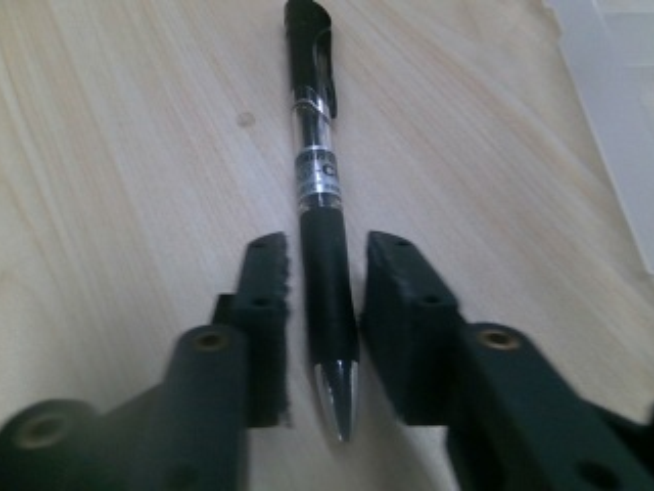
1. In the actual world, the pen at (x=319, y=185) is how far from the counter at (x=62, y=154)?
approx 0.085 m
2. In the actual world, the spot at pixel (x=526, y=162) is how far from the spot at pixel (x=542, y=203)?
approx 0.014 m
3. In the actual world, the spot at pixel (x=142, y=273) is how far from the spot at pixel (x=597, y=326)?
approx 0.116 m
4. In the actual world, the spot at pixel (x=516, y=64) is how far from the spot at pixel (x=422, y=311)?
approx 0.119 m
